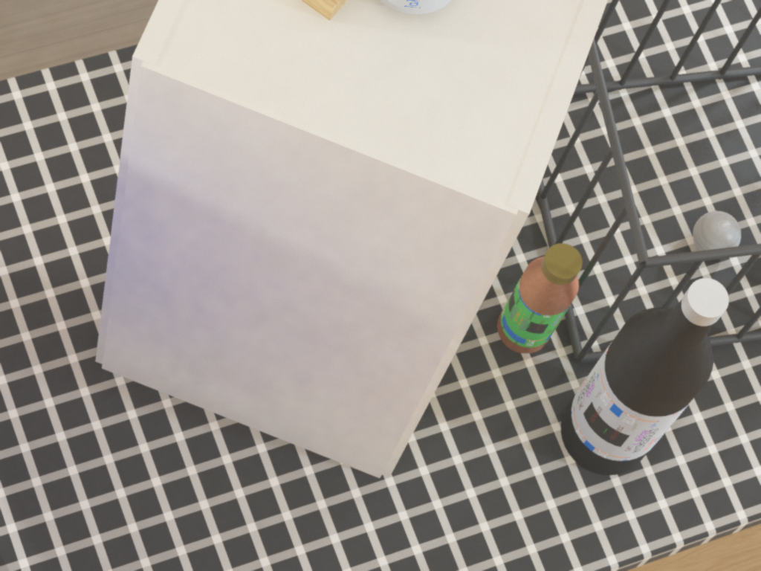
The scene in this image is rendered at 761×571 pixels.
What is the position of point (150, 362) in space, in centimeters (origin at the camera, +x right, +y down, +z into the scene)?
(-18.1, 6.1, 182.2)

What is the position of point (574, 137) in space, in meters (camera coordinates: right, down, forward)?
(0.157, -0.120, 1.870)

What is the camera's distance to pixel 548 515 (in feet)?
6.18

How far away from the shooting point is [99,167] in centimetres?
193.8

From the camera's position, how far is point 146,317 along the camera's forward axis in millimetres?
1740

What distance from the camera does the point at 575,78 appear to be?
1.43 metres

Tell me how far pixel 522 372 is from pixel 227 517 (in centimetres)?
27.8

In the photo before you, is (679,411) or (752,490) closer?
(679,411)

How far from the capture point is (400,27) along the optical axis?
1423mm

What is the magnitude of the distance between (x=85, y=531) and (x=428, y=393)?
1.043 feet

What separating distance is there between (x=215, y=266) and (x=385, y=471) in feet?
1.06

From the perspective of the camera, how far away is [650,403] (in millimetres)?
1743

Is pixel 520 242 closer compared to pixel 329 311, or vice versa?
pixel 329 311

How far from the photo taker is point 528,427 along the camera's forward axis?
1910 mm

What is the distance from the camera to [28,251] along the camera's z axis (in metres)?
1.90

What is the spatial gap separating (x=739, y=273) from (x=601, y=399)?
0.15 m

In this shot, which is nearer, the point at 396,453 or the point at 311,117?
the point at 311,117
